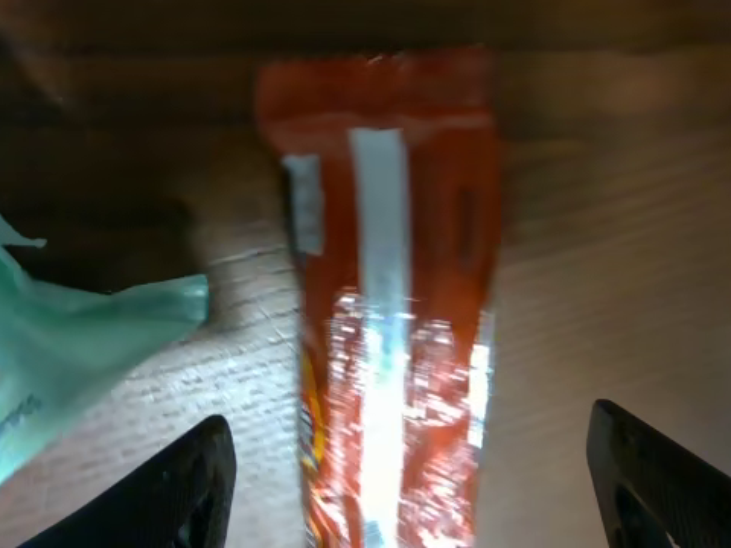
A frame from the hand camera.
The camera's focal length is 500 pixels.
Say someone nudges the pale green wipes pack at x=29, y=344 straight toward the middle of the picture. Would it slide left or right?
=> right
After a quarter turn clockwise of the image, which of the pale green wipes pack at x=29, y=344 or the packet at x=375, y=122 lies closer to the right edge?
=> the packet
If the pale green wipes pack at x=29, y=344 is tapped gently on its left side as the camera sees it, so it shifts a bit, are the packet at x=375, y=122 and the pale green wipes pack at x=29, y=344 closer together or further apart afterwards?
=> closer together
